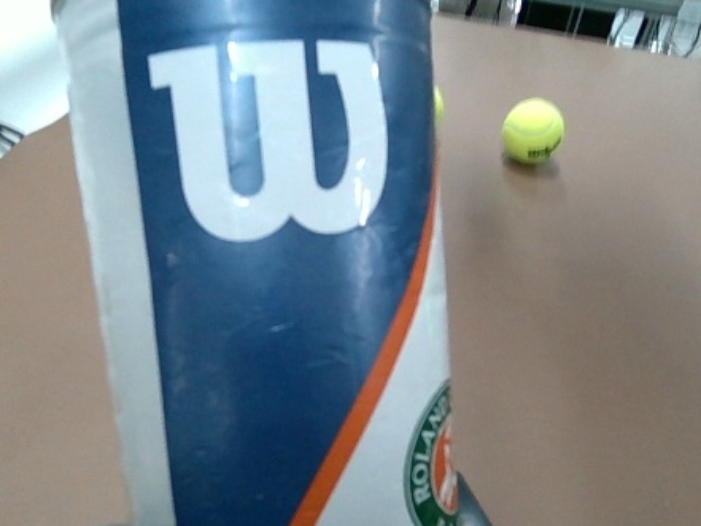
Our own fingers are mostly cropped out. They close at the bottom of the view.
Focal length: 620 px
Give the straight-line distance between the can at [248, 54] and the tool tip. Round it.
Roughly 0.12 m.
